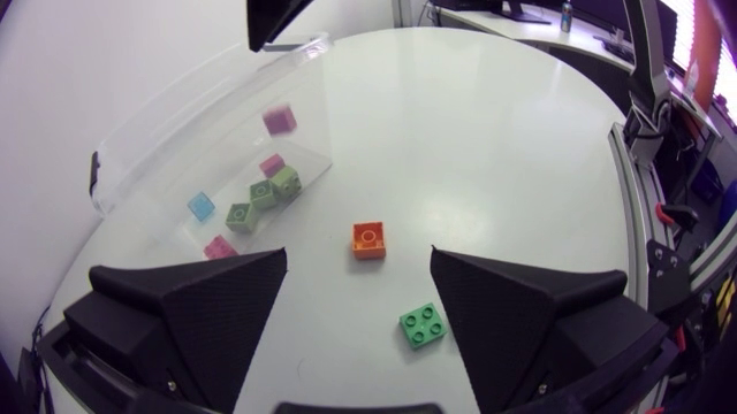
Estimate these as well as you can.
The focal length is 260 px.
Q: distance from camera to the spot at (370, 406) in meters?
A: 0.162
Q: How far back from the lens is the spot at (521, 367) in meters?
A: 0.045
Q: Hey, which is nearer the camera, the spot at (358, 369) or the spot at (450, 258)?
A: spot at (450, 258)
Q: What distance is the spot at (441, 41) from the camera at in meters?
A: 0.692
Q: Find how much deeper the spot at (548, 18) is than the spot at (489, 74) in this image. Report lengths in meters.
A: 0.551
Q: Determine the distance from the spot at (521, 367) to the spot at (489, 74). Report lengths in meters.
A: 0.622
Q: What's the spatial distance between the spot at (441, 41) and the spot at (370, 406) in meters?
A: 0.866
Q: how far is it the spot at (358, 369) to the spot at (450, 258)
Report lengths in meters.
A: 0.169
